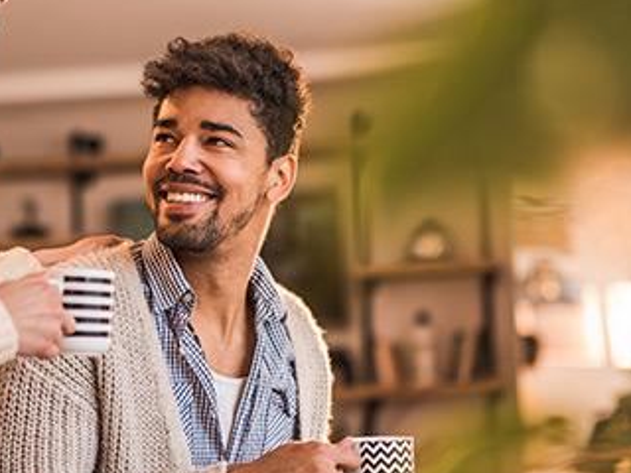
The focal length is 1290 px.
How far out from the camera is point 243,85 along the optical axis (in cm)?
211

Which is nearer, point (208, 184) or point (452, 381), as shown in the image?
point (208, 184)

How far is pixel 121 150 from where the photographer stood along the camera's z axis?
6.77m

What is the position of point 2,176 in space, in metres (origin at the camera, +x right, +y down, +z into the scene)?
(-1.67, -0.32, 6.80)

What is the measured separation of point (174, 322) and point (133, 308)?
3.4 inches

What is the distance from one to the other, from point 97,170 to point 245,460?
5016 millimetres

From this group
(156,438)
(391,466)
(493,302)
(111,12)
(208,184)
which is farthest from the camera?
(493,302)

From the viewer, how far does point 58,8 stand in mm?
5301

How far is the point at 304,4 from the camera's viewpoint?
540 cm

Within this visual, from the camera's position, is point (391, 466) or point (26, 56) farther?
point (26, 56)

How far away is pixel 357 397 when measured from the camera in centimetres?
618

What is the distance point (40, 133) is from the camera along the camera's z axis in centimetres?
680

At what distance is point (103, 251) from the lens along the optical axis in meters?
1.96

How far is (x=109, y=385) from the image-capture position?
1.73 metres

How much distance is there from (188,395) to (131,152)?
4906 millimetres

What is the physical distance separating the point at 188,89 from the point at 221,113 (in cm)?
7

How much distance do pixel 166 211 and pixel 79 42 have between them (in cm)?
401

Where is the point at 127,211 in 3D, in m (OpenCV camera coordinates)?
(-0.99, -0.13, 6.72)

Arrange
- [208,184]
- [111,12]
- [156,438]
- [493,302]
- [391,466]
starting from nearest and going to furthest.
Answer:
[391,466], [156,438], [208,184], [111,12], [493,302]

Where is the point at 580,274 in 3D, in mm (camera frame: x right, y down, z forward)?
(46, 7, 231)

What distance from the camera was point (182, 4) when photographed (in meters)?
5.34

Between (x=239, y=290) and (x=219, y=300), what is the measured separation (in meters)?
0.04
